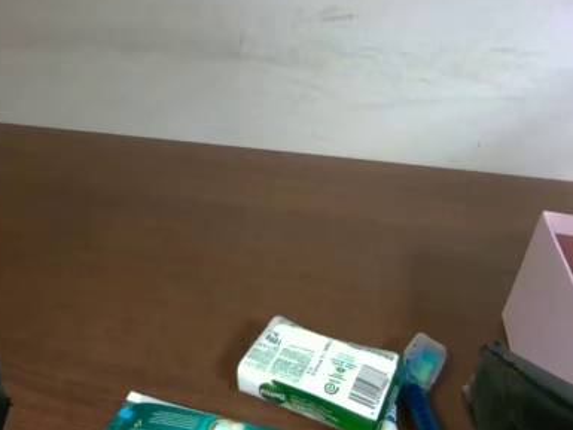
Can you tell how far the spot at (137,271) is from the camera? Measure in mm.
I'd say 399 millimeters.
Can you tell how far the spot at (11,278) is from the camera? Measure in mm.
I'd say 378 millimeters.
Can you tell how far the spot at (418,235) is from the camera? Measure in mm.
I'd say 481 millimeters.
Can you tell how far the spot at (94,246) is from the camera? Measure in mm.
I'd say 426 millimeters.
Can you tell how far the spot at (354,369) is from the camera? Measure in mm.
I'd say 281 millimeters.
Can you tell how far the spot at (487,259) is from the camera? Measure in mm.
I'd say 453 millimeters.
